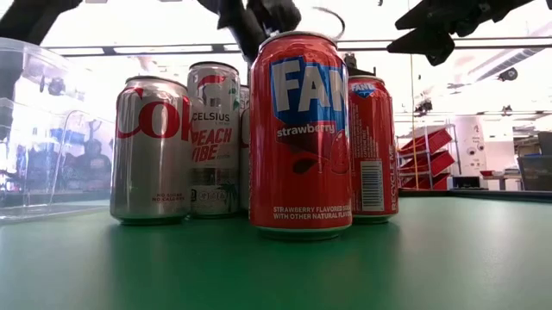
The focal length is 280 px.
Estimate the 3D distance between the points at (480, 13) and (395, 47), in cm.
10.0
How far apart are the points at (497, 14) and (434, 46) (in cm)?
7.5
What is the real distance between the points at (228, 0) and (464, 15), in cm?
35.4
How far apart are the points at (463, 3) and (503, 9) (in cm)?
8.1
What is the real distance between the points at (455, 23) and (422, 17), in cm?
7.5
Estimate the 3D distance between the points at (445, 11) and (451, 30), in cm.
7.7
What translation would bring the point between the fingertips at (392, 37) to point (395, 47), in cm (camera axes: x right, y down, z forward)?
1.3, 0.5, 2.2
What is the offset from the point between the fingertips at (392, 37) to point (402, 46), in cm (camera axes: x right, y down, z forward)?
2.2, 0.5, 2.1
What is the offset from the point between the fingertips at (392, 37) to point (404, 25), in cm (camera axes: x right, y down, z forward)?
0.2, -0.2, -3.2
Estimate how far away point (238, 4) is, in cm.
50.9
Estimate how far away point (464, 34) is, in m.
0.382
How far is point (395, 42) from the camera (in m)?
0.400
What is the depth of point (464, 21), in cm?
37.8
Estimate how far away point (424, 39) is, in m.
0.399
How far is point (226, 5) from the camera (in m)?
0.498
